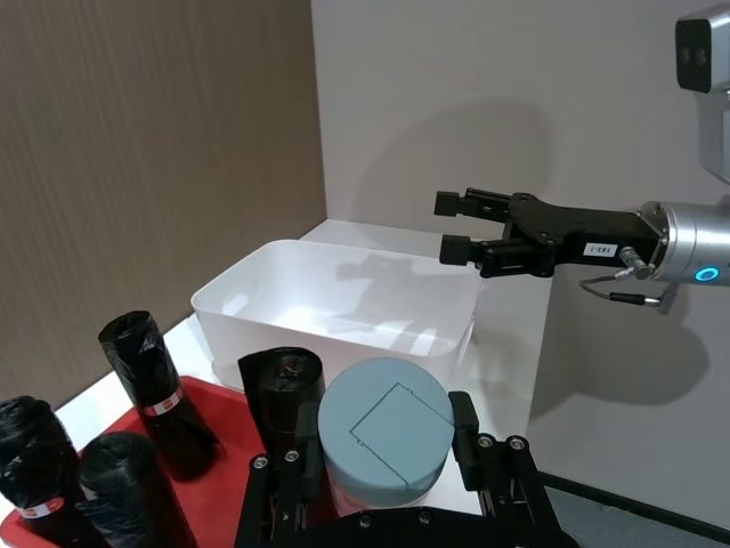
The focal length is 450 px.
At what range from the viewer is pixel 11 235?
1.453 ft

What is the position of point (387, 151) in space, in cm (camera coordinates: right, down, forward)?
(4.0, -23.0, 88.5)

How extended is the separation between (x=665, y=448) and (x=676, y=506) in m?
0.168

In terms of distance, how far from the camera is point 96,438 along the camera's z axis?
251 millimetres

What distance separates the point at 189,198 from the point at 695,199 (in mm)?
789

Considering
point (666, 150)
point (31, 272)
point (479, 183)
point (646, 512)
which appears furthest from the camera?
point (646, 512)

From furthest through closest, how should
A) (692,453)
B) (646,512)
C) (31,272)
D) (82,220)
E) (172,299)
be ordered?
(646,512), (692,453), (172,299), (82,220), (31,272)

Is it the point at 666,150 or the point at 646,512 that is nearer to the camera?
the point at 666,150

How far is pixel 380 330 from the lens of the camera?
634 mm

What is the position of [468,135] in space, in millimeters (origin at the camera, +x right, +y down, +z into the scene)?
(183, -241, 812)

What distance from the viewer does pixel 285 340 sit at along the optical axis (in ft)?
1.473

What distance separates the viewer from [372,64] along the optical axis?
82.6 cm

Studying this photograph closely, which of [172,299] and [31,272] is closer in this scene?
[31,272]

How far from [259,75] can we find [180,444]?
0.578m

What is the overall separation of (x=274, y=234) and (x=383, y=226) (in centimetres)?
24.0

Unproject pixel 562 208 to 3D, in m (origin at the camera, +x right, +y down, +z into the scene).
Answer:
(0.147, -0.045, 0.335)

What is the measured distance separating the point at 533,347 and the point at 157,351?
17.79 inches

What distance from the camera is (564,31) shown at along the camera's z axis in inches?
27.10

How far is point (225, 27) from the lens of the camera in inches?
25.39

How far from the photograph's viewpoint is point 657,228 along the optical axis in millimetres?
311

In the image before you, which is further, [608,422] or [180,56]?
[608,422]

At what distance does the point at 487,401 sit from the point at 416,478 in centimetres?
38.5

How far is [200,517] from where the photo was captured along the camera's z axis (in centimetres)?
38.2
